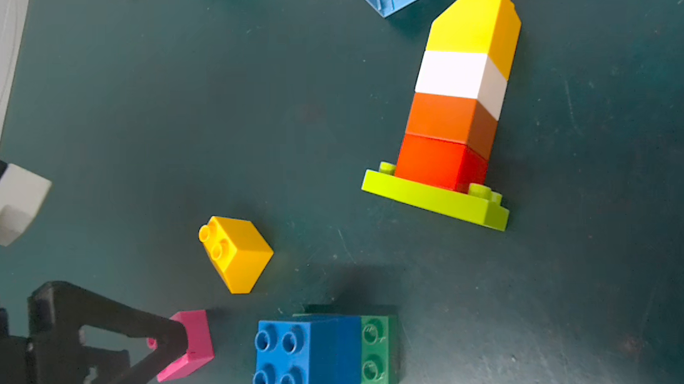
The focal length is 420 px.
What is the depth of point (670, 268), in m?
0.165
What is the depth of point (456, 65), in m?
0.192
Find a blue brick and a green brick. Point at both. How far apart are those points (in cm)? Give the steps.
Blue brick: pixel (309, 348), depth ≈ 18.4 cm
Green brick: pixel (380, 328), depth ≈ 21.0 cm
Difference in the image plane ≈ 3.0 cm
Depth difference = 21.0 − 18.4 = 2.6 cm
Distance = √(difference in the image plane² + depth difference²) = √(3.0² + 2.6²) = 4.0 cm
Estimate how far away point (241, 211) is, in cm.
28.7
